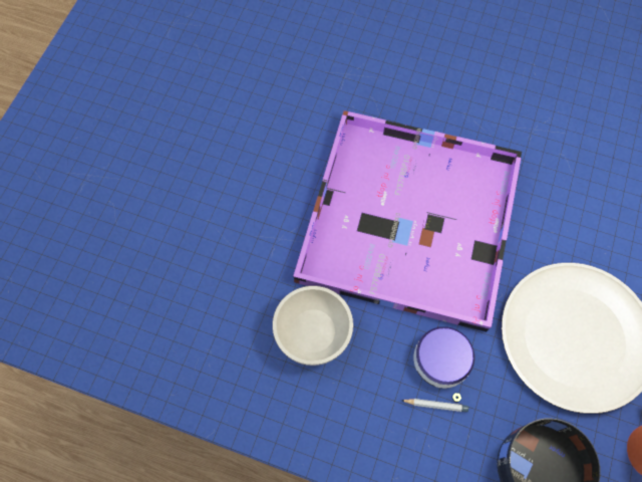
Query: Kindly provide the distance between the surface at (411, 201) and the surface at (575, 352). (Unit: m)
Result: 0.34 m
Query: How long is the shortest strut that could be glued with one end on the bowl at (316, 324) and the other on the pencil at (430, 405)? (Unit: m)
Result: 0.11 m
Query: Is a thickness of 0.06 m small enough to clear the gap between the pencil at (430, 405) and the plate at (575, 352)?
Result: yes
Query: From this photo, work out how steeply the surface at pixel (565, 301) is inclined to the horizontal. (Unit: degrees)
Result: 0°
